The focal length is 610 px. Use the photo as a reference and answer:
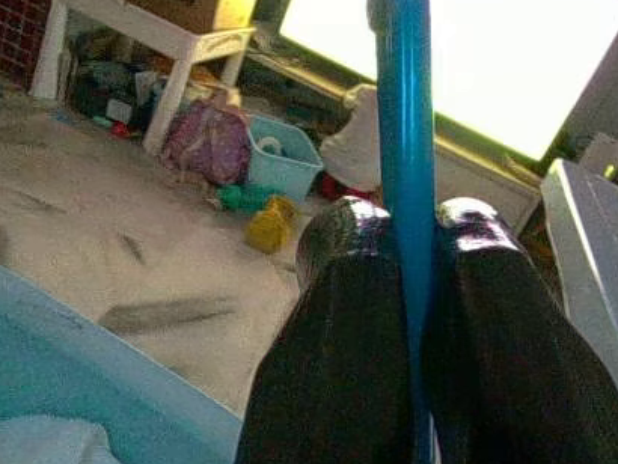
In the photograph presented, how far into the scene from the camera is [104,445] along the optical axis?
323 millimetres

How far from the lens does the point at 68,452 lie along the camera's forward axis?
11.57 inches

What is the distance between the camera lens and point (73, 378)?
1.137ft

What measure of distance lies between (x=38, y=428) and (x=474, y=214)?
0.276m

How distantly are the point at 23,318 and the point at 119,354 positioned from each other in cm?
5.3

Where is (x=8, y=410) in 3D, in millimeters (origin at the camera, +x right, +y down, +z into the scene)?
(-162, 96, 351)

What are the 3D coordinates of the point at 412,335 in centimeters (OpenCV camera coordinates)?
(1.4, 1.4, 8.0)

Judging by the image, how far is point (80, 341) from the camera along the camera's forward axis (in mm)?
341

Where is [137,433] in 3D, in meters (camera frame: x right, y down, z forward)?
(-0.094, 0.111, 0.355)

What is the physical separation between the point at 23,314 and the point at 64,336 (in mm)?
24

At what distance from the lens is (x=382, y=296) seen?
7.2 centimetres

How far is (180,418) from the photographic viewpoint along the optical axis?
0.353 meters

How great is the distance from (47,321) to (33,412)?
0.054m

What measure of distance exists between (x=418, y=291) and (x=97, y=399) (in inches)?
12.24

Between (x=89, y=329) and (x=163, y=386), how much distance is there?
0.051 metres

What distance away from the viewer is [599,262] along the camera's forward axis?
47.5 cm

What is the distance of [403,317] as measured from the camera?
2.81 inches

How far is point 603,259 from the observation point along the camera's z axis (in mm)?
485
